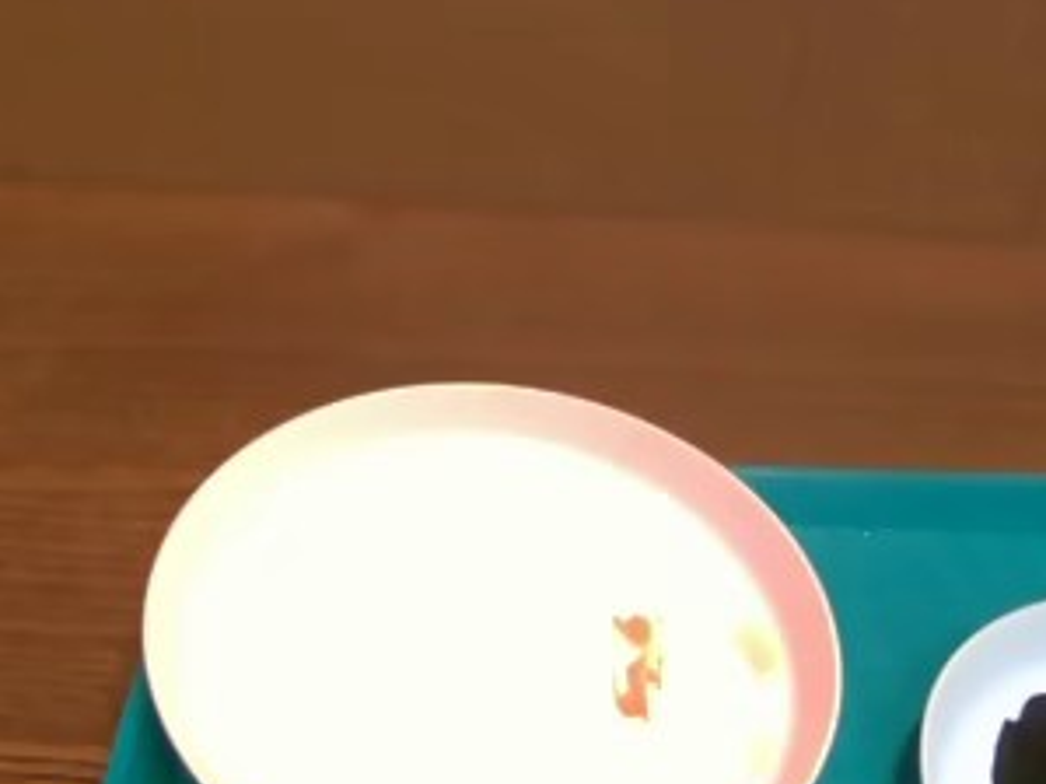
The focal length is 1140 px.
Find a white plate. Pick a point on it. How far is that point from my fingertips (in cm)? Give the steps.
Where the fingertips would meet: at (438, 746), depth ≈ 9.5 cm
White plate: at (509, 771), depth ≈ 29.0 cm
Forward = object depth − fingertip depth = 29.0 − 9.5 = 19.5 cm
Right of the fingertips ≈ 1.6 cm
Down from the fingertips ≈ 7.6 cm
Distance = √(forward² + right² + down²) = √(19.5² + 1.6² + 7.6²) = 21.0 cm
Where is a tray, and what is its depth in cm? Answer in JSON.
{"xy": [939, 551], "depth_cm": 38.3}
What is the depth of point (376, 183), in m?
0.617
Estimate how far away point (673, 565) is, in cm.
34.6
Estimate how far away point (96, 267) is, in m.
0.531
